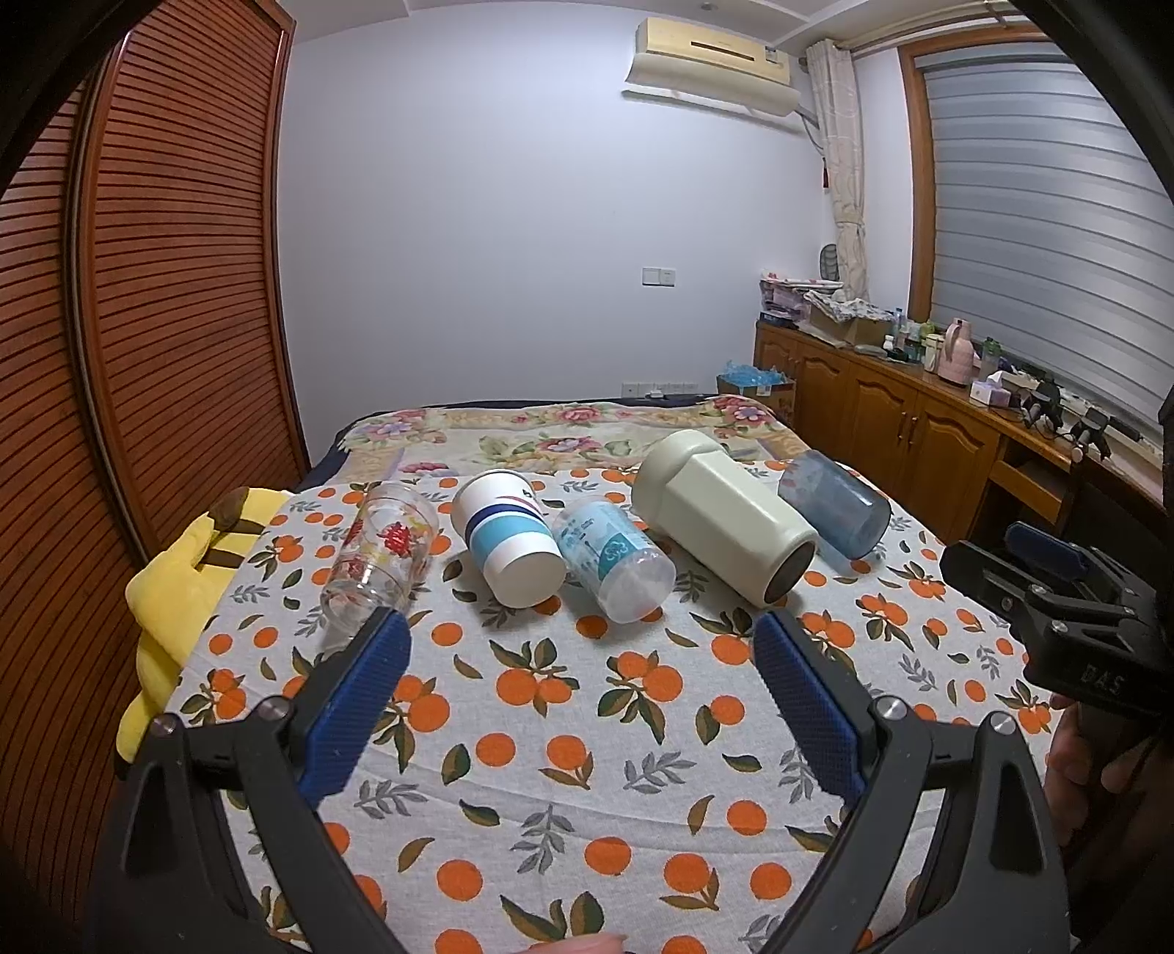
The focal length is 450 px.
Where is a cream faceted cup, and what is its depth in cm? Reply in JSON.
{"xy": [723, 514], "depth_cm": 30.1}
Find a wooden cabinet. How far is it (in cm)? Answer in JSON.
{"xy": [902, 419], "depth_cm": 133.6}
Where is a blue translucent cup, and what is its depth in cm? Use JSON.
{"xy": [833, 512], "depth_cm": 35.0}
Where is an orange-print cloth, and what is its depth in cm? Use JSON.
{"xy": [571, 742], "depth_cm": 21.3}
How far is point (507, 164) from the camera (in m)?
1.708
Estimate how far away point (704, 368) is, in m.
2.375
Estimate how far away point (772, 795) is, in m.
0.177
